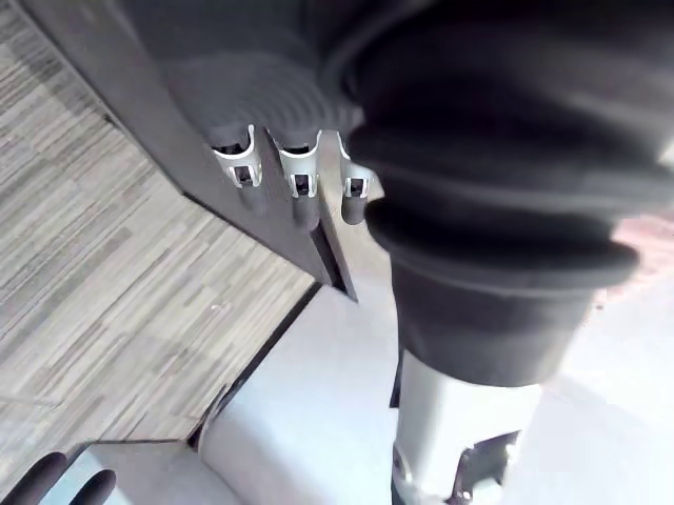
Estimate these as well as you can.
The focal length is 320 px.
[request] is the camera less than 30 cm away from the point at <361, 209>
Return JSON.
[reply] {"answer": true}
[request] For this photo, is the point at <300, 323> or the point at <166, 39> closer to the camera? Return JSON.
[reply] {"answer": "point at <166, 39>"}
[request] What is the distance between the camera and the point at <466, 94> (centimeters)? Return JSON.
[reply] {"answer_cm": 6.9}
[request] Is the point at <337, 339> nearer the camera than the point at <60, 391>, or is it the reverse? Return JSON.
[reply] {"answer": "point at <60, 391>"}
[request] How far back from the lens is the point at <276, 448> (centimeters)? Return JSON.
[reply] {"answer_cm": 125.3}
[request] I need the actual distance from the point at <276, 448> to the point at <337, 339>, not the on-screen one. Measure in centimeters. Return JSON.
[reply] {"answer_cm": 48.3}
